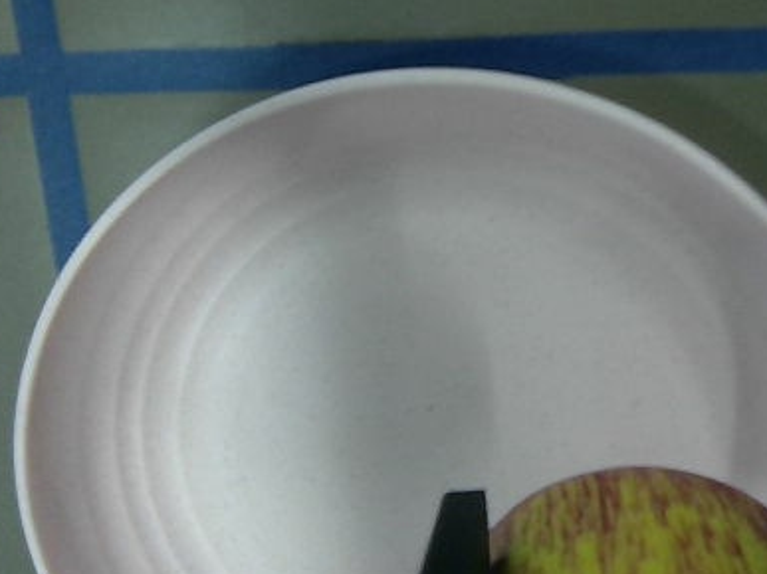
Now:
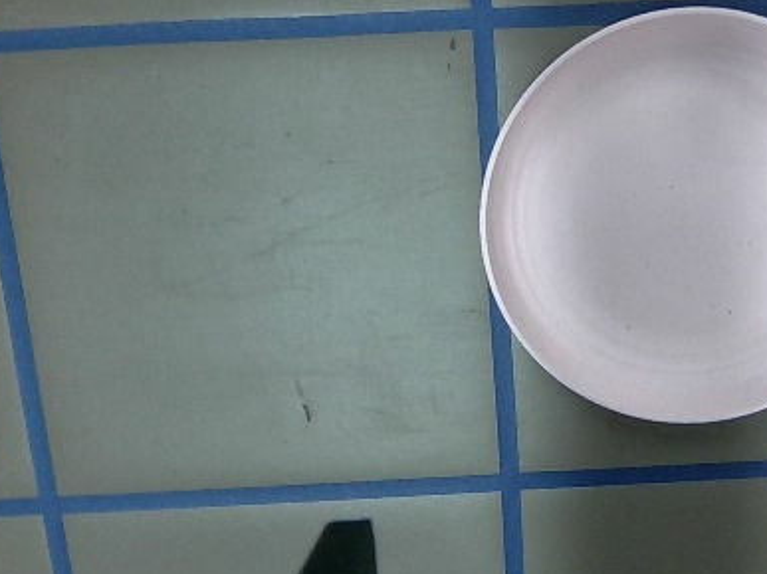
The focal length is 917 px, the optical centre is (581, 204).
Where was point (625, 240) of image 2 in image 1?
[352, 499]
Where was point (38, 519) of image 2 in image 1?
out of view
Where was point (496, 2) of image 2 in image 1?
[69, 45]
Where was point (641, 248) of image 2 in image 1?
[383, 513]
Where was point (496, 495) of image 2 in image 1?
out of view
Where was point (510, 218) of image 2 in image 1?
[114, 466]
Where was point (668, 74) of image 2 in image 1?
[418, 192]
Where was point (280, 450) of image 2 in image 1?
out of view
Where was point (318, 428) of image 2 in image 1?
out of view
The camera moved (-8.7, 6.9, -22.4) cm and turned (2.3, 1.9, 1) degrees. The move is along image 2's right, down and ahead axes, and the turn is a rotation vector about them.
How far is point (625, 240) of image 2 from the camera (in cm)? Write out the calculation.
In image 1: (352, 499)
Lens distortion: small
Corrected for the turn = (352, 499) rotated by (-2.3, -1.9, -1) degrees = (322, 547)
Parallax in y = 547 - 240 = 307 px
Pixels from centre = 547 - 204 = 343 px
Depth = (focal length * move down - pixels from centre * move ahead) / parallax = (917 * 6.9 - 343 * (-22.4)) / 307 = (6327.3 - (-7683.2)) / 307 = 14010.5 / 307 = 45.6 cm
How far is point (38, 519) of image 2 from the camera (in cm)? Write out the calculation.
In image 1: out of view, so can't triangulate
Depth by eye ≈ 48.4 cm
